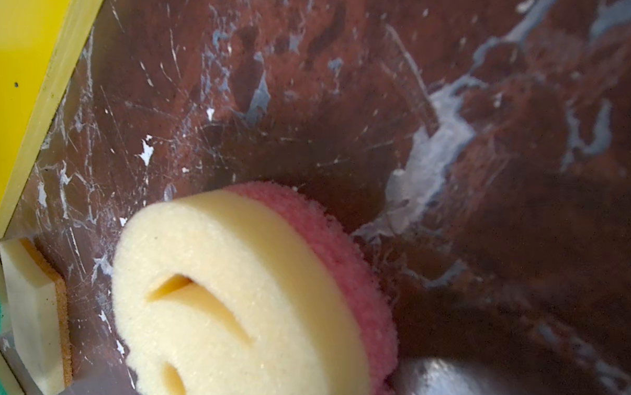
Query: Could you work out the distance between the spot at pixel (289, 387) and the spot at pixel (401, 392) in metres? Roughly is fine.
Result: roughly 0.04 metres
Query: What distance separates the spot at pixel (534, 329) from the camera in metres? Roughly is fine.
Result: roughly 0.08 metres
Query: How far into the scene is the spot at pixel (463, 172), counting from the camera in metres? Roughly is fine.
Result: roughly 0.09 metres
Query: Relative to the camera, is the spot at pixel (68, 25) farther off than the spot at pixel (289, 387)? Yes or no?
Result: yes
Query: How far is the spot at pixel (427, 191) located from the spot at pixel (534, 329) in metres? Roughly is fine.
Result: roughly 0.04 metres
